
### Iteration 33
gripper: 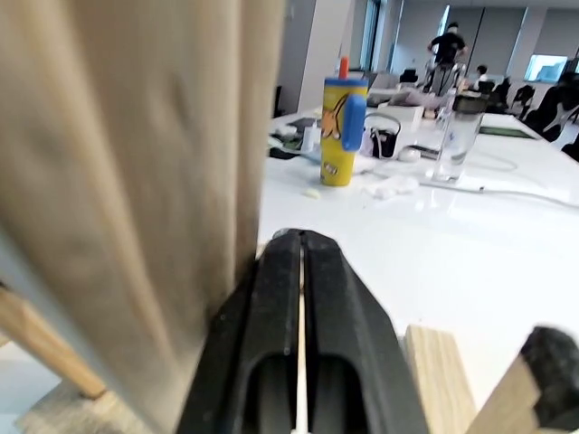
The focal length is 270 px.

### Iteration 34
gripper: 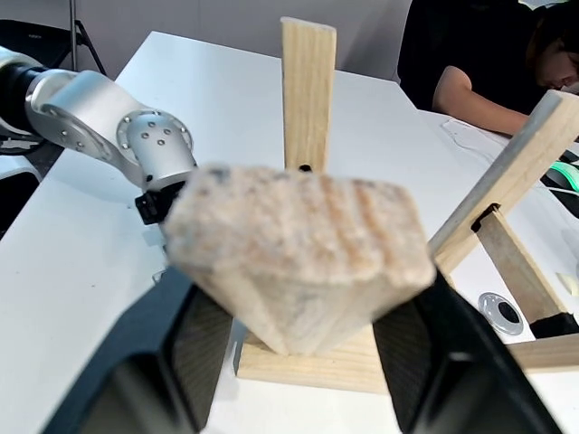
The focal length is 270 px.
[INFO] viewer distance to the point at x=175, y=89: 0.497 meters
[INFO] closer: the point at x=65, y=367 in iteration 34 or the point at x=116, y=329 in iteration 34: the point at x=116, y=329 in iteration 34
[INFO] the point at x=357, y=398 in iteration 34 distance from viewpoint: 0.228 meters
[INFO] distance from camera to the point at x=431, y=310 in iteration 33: 0.281 meters
